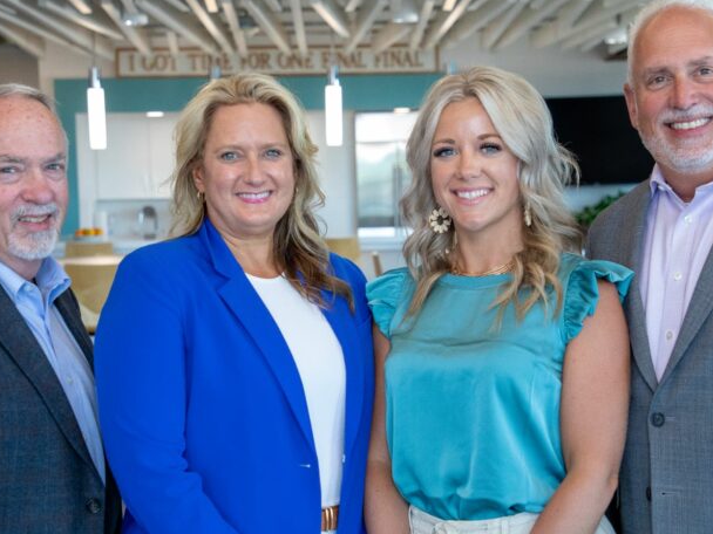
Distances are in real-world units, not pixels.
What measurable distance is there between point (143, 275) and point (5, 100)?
0.44 m

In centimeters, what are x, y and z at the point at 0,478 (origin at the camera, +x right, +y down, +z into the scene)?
(-61, 36, 170)

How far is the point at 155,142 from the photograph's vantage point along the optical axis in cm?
1395

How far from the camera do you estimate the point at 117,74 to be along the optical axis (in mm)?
13929

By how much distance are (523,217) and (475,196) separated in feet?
0.50

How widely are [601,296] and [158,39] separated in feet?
41.2

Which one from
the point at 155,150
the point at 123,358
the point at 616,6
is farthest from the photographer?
the point at 155,150

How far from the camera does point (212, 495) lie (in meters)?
1.84

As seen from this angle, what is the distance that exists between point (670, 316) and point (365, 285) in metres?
0.67

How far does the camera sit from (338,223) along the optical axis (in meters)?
13.9

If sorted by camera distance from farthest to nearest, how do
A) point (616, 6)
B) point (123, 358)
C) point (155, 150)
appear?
1. point (155, 150)
2. point (616, 6)
3. point (123, 358)

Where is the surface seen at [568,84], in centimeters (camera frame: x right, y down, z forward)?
(307, -264, 1405)

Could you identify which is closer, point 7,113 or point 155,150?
point 7,113

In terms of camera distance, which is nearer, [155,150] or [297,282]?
[297,282]

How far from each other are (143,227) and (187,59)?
247 centimetres

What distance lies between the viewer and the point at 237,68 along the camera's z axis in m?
13.9

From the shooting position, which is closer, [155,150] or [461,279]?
[461,279]

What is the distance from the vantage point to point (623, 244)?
6.82 ft

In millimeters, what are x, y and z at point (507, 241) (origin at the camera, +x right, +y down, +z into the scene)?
(316, -53, 2033)

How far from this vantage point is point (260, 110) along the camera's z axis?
2.01 metres

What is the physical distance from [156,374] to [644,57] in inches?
45.4

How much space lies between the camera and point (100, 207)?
14.0 m

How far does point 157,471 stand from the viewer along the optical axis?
1.75 meters
